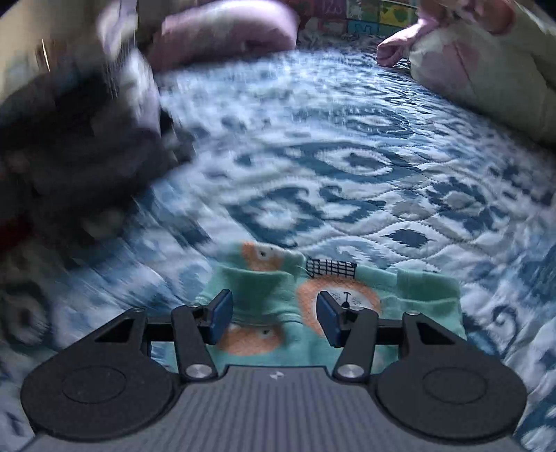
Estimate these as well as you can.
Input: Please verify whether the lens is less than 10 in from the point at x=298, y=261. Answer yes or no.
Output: yes
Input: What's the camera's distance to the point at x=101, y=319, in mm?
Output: Depth: 173 mm.
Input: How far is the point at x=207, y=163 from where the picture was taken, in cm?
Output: It's 30.8 cm away.
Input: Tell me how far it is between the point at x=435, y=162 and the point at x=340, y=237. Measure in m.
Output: Just about 0.204 m.
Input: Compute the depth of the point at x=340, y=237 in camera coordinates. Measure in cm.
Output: Depth: 22.2 cm.
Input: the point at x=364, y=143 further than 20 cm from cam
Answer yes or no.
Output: yes
